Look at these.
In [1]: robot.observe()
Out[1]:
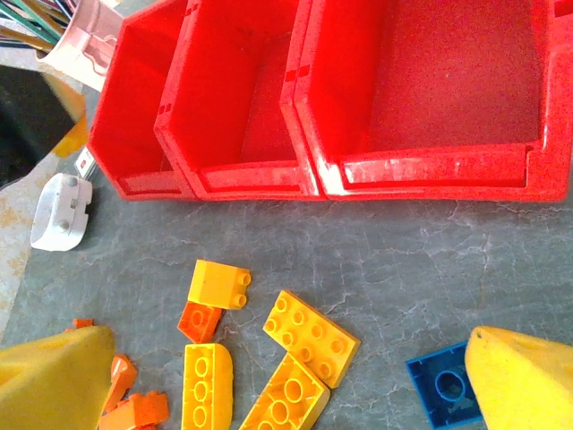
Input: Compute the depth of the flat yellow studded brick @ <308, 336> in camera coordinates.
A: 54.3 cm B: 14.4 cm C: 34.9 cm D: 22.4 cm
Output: D
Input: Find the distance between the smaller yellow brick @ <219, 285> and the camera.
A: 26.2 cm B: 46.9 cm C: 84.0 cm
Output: A
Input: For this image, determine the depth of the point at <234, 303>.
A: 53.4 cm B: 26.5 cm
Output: B
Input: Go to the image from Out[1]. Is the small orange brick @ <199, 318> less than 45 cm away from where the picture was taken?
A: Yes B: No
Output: A
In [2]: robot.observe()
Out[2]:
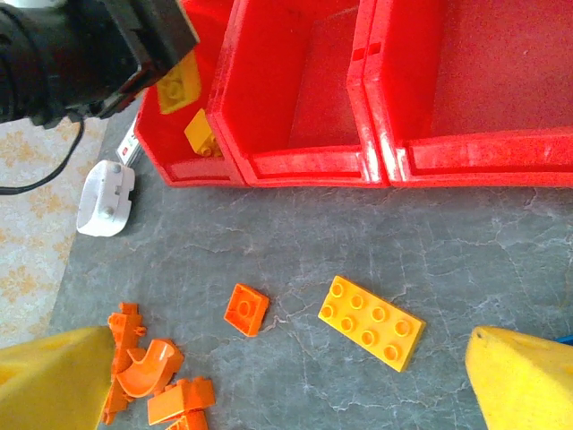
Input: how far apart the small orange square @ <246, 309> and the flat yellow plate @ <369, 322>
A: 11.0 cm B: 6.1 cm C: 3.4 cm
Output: A
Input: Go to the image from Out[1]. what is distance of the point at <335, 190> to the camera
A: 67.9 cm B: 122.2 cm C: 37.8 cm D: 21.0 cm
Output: D
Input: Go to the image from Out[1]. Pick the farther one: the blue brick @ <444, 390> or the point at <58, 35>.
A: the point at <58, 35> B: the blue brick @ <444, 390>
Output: A
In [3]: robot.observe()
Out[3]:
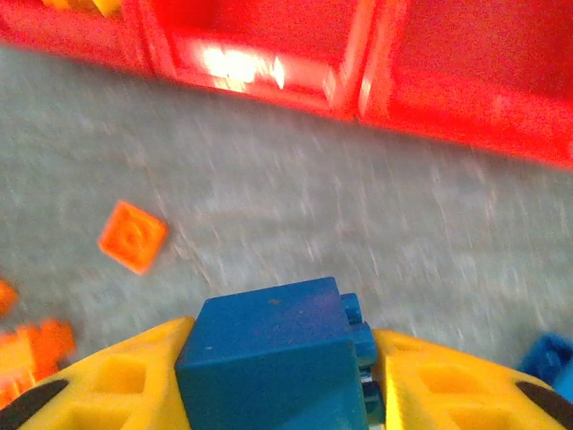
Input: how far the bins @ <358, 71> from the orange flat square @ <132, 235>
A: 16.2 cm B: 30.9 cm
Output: A
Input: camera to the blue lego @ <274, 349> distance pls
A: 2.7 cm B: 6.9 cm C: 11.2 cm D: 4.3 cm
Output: B
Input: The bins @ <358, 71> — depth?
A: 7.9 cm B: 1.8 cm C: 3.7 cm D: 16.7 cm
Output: D
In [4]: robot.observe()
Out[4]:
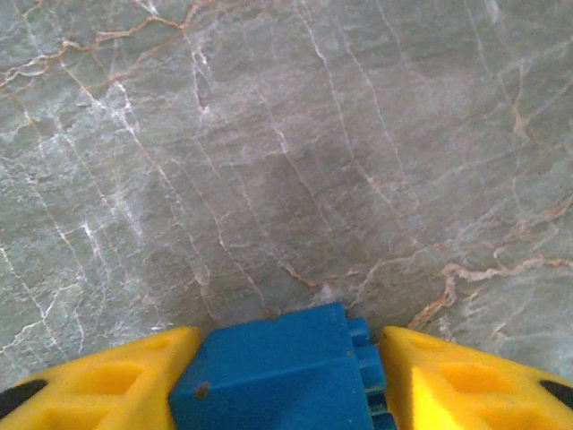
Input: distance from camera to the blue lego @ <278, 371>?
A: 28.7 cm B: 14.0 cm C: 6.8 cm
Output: C
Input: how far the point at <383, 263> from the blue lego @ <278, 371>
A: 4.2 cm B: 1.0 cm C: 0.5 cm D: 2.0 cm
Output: A
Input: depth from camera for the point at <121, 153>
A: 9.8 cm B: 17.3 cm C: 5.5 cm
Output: A
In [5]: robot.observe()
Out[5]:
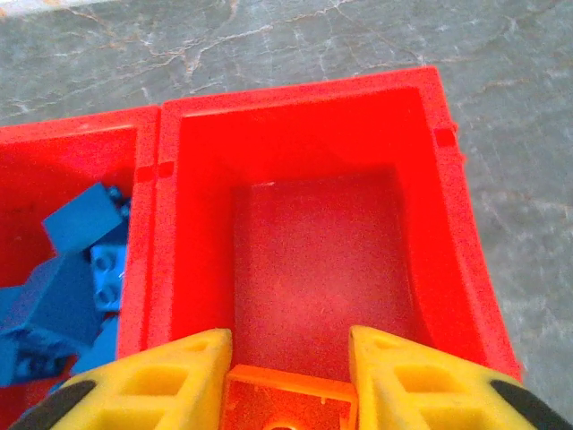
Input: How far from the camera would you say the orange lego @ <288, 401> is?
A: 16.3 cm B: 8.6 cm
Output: B
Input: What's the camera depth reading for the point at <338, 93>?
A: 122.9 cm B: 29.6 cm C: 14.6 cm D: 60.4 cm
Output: C
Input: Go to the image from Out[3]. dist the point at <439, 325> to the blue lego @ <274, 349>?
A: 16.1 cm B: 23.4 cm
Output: A
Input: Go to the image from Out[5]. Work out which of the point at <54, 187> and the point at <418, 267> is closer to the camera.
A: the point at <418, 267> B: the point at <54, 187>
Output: A
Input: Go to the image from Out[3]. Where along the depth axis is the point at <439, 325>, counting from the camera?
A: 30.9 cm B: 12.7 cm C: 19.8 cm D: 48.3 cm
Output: C
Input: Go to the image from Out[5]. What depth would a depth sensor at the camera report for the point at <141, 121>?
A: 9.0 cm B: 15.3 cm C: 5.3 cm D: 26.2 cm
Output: B
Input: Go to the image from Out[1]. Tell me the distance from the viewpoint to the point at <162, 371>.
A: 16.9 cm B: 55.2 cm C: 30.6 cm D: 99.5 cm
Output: C
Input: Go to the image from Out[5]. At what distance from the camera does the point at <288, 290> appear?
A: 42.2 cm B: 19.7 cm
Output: B
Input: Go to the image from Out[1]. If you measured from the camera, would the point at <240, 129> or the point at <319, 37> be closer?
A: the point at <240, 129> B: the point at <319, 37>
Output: B
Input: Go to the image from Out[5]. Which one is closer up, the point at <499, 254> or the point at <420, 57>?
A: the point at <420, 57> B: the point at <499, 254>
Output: B
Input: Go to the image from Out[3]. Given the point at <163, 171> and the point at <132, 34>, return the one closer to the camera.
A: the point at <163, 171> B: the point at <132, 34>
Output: B
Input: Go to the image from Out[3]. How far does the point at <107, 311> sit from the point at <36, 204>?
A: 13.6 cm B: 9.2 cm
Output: B
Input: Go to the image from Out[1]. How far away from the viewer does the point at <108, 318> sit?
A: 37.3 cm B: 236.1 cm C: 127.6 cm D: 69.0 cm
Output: A
